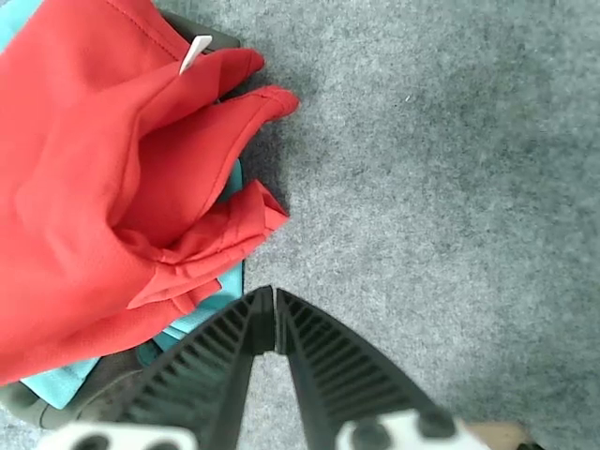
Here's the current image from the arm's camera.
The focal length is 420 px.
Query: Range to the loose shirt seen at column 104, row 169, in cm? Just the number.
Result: 13.0
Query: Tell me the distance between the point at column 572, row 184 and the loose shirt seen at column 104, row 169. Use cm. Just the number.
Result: 22.7
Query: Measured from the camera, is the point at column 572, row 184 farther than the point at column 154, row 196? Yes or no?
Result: Yes
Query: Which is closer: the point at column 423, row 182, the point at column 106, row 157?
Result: point at column 106, row 157
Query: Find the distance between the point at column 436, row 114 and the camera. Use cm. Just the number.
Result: 23.6
